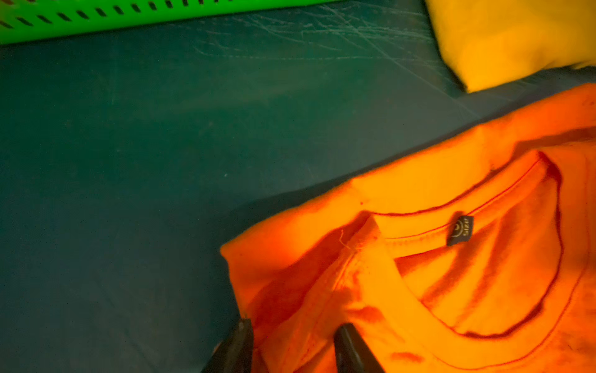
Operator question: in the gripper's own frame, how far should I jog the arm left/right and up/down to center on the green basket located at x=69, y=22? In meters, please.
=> left: 0.106, then up: 0.111
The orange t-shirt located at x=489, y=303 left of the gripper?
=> no
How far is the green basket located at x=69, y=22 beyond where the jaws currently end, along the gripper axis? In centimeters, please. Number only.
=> 5.9
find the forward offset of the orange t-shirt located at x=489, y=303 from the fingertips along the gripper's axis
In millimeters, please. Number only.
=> 23
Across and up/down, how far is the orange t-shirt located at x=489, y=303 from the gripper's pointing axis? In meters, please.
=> right: 0.119, then down: 0.026
